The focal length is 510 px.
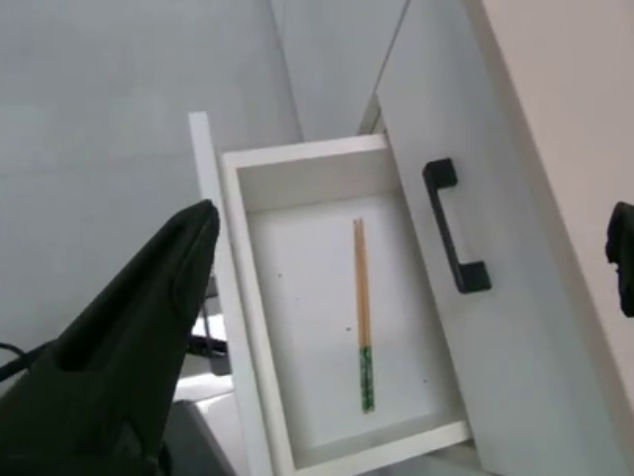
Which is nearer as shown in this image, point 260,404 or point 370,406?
point 260,404

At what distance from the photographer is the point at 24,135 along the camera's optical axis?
41.64 inches

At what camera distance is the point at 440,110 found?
0.382 metres

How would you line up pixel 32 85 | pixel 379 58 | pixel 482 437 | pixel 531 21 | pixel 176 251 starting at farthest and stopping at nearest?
pixel 32 85, pixel 379 58, pixel 482 437, pixel 531 21, pixel 176 251

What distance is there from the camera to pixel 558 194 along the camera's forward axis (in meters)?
0.239

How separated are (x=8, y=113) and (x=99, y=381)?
3.850ft

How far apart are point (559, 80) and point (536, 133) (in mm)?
40

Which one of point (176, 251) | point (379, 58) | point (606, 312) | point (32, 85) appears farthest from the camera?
point (32, 85)

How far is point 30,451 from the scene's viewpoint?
2.66 inches

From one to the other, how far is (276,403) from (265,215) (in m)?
0.260

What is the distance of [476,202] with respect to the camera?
350mm

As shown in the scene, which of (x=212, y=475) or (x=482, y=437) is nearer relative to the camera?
(x=482, y=437)

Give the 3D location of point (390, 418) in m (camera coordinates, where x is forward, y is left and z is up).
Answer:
(0.595, -0.087, -0.213)

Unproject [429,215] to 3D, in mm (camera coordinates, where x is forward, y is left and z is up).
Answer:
(437, -98, 20)

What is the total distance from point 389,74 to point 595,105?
24.9cm

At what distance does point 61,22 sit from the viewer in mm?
1123

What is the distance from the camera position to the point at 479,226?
1.151 feet

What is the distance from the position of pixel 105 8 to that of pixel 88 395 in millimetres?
1247

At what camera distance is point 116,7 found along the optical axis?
113.4cm

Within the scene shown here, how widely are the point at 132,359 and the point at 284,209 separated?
22.69 inches

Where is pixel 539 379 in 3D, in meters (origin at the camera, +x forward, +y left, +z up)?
(0.309, -0.141, -0.090)

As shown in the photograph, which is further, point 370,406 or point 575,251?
point 370,406

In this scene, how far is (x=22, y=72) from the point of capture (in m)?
1.093
